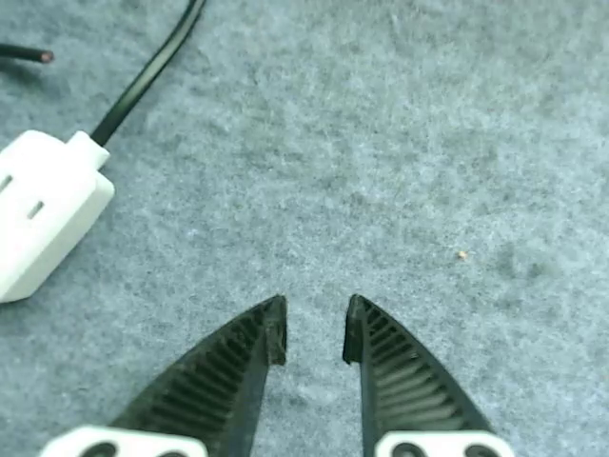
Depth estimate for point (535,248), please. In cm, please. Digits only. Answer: 16.3
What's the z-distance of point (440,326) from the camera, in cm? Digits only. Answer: 15.6
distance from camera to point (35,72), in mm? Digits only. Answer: 147
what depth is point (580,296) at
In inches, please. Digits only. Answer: 6.4
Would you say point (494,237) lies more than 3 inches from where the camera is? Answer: Yes
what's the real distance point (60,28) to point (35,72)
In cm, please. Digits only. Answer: 1.8
